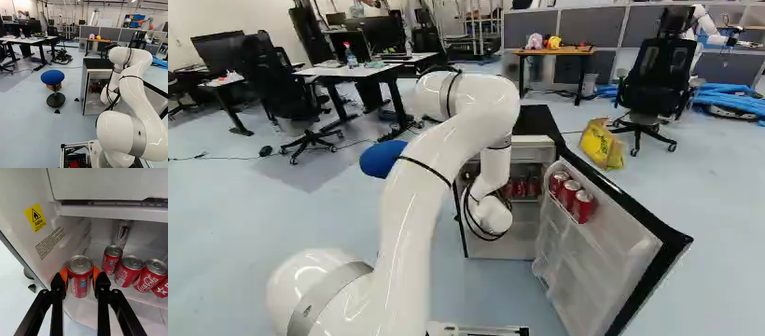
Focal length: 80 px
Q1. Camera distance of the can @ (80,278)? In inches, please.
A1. 5.5 inches

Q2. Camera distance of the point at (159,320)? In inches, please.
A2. 13.6 inches

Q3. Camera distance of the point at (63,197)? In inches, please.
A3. 5.0 inches

